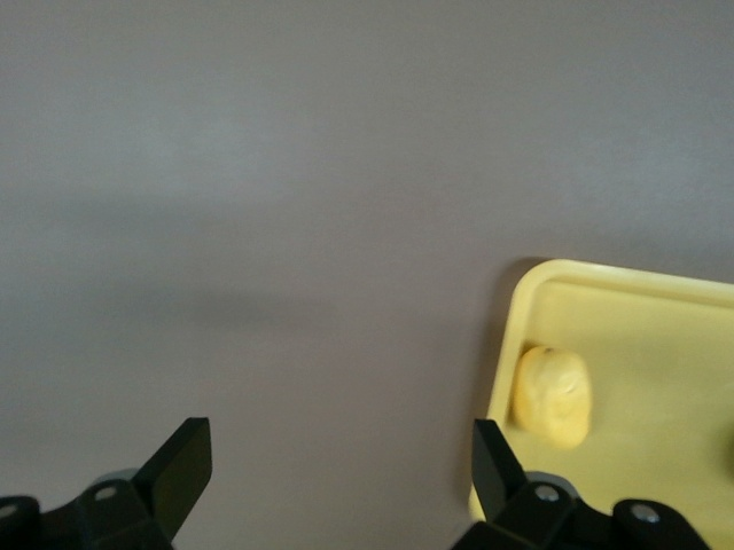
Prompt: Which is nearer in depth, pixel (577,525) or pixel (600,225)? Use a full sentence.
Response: Of pixel (577,525) and pixel (600,225), the shallower in depth is pixel (577,525).

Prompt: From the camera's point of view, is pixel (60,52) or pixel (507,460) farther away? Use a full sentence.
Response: Ranking pixel (507,460) and pixel (60,52) by depth, the farther comes out as pixel (60,52).

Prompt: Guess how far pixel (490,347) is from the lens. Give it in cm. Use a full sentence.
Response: In this image, the depth of pixel (490,347) is roughly 40.8 cm.

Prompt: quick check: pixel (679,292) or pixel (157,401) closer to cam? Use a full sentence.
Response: In this photo, of pixel (679,292) and pixel (157,401), the one closer to the camera is pixel (679,292).

